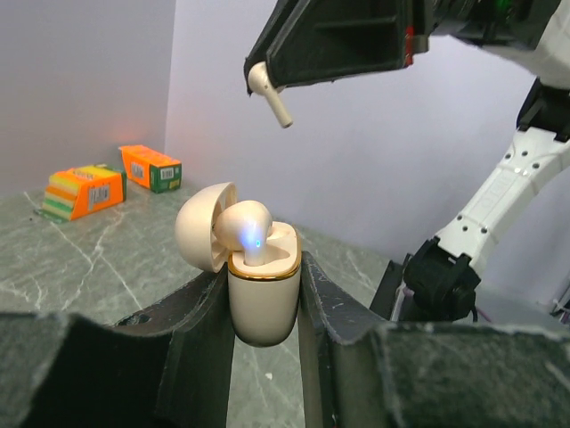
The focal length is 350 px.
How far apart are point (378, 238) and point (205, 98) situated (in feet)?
1.823

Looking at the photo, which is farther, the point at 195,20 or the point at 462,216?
the point at 195,20

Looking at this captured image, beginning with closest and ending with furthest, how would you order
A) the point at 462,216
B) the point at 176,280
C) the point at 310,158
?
1. the point at 462,216
2. the point at 176,280
3. the point at 310,158

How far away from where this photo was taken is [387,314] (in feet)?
1.889

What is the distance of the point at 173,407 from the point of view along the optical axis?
6.6 cm

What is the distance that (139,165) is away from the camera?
83.3cm

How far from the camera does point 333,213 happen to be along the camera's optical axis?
831 mm

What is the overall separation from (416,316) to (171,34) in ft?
2.807

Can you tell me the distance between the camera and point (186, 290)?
9.8 cm

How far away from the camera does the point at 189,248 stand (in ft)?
0.327

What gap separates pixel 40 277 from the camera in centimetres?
48.4

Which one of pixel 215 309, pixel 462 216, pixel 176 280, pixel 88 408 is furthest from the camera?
pixel 176 280

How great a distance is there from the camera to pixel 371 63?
18.5 centimetres

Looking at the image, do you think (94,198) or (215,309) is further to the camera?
(94,198)

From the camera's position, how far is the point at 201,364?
80 mm

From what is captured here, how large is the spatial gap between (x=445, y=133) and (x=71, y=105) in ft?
2.534

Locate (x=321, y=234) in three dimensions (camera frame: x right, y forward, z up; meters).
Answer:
(0.085, 0.797, -0.041)

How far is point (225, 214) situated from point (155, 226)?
0.620 m

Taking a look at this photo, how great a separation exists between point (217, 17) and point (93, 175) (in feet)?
1.524

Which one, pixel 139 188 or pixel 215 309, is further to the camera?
pixel 139 188

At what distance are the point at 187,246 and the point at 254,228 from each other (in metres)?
0.020

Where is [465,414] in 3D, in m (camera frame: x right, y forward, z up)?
(0.015, 0.029, -0.017)

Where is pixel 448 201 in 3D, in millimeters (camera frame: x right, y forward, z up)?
(339, 714, 29)
